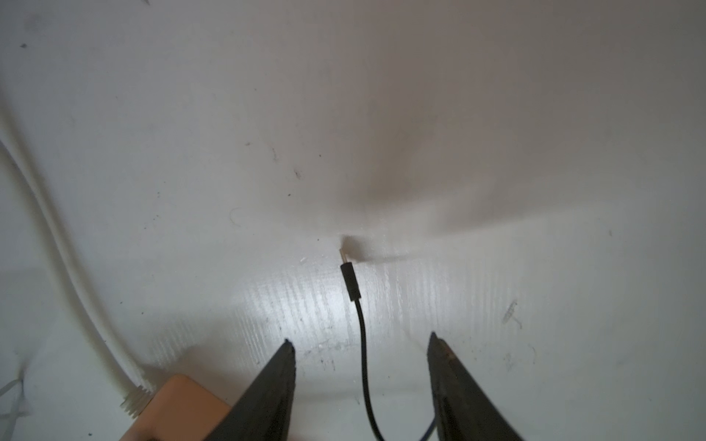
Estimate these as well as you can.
Need the closer of the point at x=630, y=246 and the point at x=423, y=42 to the camera.
point at x=423, y=42

What's the depth of the point at x=603, y=169 in this frame (mm)?
119

Give the 3D distance separating the point at x=644, y=222 and the point at x=423, y=42. (in mm)
140

Let me know the depth of the point at x=644, y=222. (in mm)
126

Let me know the depth of the point at x=301, y=151. (in mm)
119

